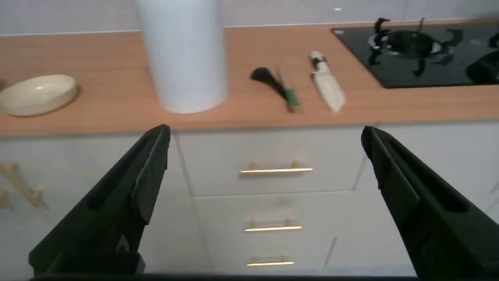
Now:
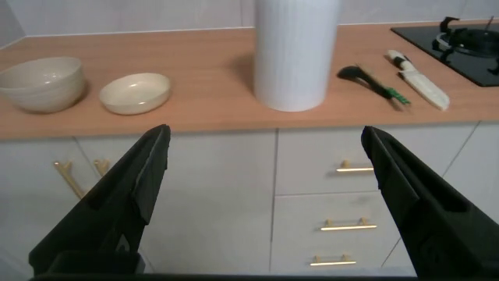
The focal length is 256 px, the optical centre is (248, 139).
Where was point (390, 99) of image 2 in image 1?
[287, 100]
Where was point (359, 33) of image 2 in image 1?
[296, 34]
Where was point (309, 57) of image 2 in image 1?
[183, 59]
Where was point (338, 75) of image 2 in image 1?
[252, 76]
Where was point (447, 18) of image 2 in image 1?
[380, 19]
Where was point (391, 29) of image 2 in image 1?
[331, 29]
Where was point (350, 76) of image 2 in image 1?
[261, 78]
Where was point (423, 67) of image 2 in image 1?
[341, 68]
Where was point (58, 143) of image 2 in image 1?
out of view
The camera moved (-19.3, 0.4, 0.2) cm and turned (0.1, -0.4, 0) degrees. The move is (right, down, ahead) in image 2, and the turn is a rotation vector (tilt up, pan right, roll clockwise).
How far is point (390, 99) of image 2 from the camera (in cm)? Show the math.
Match in image 1: (287, 100)
Lens distortion: small
With the camera's turn undone = (287, 100) rotated by (-0.1, 0.4, 0) degrees = (289, 100)
Parallax in x = 289 - 390 = -101 px
Pixels from centre = 289 - 248 = 41 px
Depth = (focal length × move right - pixels from centre × move ahead) / parallax = (256 × (-19.3) - 41 × 0.2) / (-101) = (-4940.8 - 8.2) / (-101) = -4949 / (-101) = 49.0 cm
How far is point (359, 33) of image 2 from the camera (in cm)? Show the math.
Match in image 1: (296, 34)
Lens distortion: small
With the camera's turn undone = (296, 34) rotated by (-0.1, 0.4, 0) degrees = (298, 34)
Parallax in x = 298 - 359 = -61 px
Pixels from centre = 298 - 248 = 50 px
Depth = (focal length × move right - pixels from centre × move ahead) / parallax = (256 × (-19.3) - 50 × 0.2) / (-61) = (-4940.8 - 10) / (-61) = -4950.8 / (-61) = 81.2 cm
